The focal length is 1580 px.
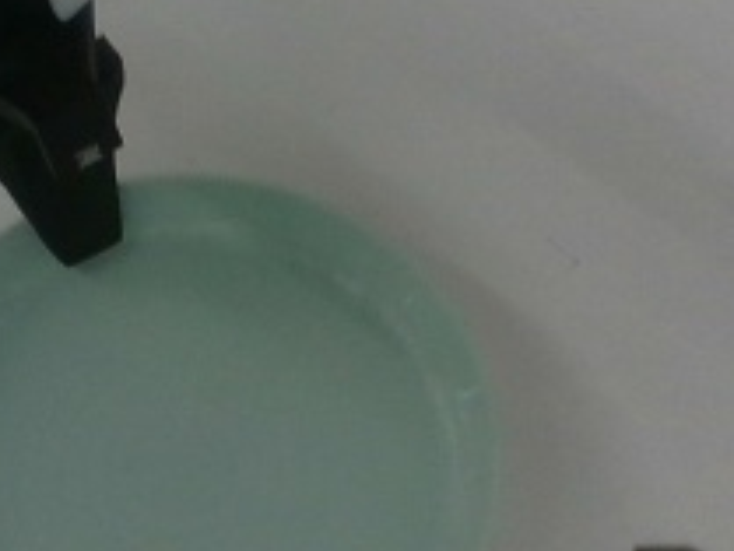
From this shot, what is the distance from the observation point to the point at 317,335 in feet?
1.723

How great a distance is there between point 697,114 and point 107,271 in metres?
0.242

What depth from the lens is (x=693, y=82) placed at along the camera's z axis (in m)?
0.641

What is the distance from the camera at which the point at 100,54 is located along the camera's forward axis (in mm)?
433

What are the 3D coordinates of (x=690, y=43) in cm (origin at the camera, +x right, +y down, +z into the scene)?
(12.8, -9.3, 65.7)

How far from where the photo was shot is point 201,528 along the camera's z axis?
1.553ft

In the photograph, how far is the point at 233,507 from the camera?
48.0cm

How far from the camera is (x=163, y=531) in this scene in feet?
1.543

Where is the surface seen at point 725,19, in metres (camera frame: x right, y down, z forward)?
(0.144, -0.104, 0.668)

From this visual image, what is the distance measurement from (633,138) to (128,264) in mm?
204

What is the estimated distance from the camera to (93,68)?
0.424m

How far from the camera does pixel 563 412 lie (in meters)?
0.527

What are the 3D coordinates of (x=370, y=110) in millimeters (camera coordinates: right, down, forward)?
(1, -63, 607)

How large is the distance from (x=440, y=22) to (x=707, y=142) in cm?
11.4

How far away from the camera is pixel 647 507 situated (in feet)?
1.669
